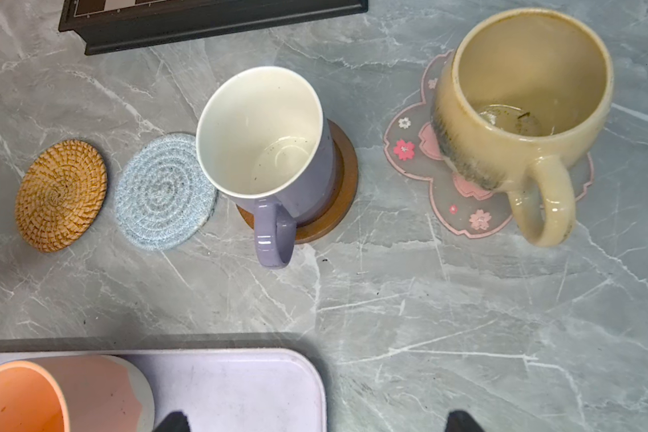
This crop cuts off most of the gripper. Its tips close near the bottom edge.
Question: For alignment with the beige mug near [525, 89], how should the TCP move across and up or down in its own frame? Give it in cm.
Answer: right: 16.0 centimeters and up: 3.4 centimeters

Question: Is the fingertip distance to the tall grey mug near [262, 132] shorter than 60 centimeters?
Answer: yes

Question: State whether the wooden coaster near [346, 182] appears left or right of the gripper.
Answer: right

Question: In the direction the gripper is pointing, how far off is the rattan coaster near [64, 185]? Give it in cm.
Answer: approximately 29.3 centimeters

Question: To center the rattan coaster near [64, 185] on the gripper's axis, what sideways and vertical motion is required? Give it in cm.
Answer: left: 24.6 centimeters and down: 6.3 centimeters

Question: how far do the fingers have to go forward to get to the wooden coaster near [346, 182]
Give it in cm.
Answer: approximately 22.9 centimeters

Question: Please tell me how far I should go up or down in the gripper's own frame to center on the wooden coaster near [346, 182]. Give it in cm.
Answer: down: 3.5 centimeters

